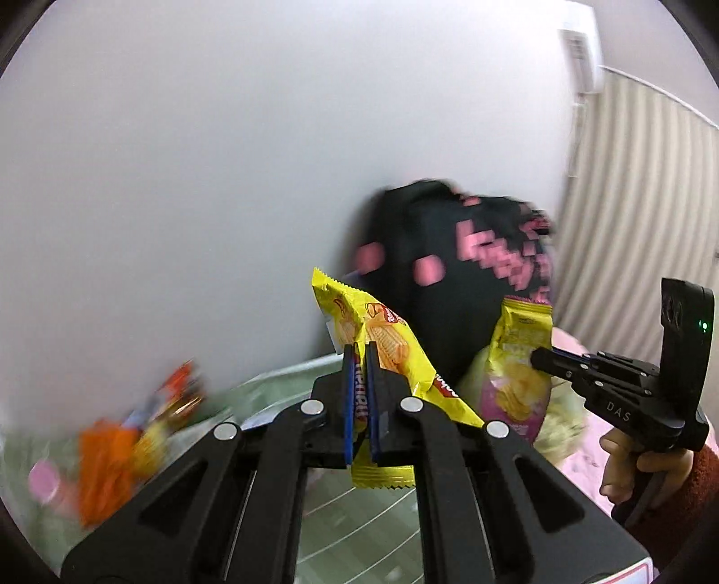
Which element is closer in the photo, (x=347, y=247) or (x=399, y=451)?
(x=399, y=451)

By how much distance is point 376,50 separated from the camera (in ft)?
0.841

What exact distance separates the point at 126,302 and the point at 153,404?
0.483 feet

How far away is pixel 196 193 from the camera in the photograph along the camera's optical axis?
0.716ft

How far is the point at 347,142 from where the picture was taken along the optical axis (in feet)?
0.987

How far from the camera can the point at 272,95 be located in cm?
21.9

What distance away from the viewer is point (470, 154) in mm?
482

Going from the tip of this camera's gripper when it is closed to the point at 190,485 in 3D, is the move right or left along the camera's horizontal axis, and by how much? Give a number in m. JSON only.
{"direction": "left", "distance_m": 0.042}

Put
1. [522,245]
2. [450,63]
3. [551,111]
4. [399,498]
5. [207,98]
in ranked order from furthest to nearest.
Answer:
[551,111] > [522,245] > [450,63] > [399,498] > [207,98]

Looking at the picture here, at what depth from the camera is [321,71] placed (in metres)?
0.234

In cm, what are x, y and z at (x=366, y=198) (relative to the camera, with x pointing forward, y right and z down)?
(36.1, 1.4, -12.2)

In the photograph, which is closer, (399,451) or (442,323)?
(399,451)

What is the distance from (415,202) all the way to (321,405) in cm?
33.6

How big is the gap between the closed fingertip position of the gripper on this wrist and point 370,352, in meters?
0.023

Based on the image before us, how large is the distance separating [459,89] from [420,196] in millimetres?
253

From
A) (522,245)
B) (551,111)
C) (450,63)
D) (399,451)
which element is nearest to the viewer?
(399,451)

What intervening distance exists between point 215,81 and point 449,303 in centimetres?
38.7

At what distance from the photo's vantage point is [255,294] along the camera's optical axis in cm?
31.1

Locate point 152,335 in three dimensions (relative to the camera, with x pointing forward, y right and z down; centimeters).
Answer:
(23.6, -22.0, 5.1)

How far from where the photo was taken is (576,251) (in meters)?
1.536

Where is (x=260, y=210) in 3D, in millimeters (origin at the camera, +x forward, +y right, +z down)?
(272, -100, -83)

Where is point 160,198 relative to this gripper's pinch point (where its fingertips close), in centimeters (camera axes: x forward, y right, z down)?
(6.5, -17.7, -11.6)

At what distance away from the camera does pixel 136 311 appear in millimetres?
216

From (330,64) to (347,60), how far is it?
1.00 inches

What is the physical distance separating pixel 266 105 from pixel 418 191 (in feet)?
0.708

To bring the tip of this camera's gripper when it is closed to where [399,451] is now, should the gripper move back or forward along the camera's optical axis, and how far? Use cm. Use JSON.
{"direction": "back", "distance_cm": 6.5}

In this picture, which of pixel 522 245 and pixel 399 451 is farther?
pixel 522 245
